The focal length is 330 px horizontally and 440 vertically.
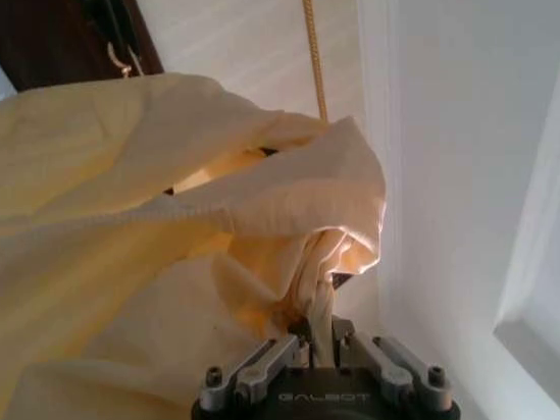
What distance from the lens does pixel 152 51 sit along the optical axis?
147.0cm

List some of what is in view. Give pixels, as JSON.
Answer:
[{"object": "cloth", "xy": [170, 277]}]

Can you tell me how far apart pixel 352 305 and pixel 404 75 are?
5.630 ft

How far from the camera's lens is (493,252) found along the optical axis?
1.844 m

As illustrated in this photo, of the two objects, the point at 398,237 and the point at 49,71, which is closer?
the point at 49,71

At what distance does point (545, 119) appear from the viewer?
131.2cm

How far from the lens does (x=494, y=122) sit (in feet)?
5.002

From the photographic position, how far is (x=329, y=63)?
1.927 m

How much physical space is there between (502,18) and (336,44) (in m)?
0.834

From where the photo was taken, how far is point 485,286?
2017mm

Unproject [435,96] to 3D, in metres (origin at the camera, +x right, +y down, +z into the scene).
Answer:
(0.865, -0.473, 1.802)

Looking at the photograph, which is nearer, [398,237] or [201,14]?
[201,14]

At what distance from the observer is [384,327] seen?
132.97 inches

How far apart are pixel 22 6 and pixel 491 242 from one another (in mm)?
2313

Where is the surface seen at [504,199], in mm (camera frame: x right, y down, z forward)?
(1161, -42, 1643)

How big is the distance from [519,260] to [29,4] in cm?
238.4

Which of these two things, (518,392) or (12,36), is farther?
(518,392)

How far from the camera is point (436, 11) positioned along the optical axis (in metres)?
1.580
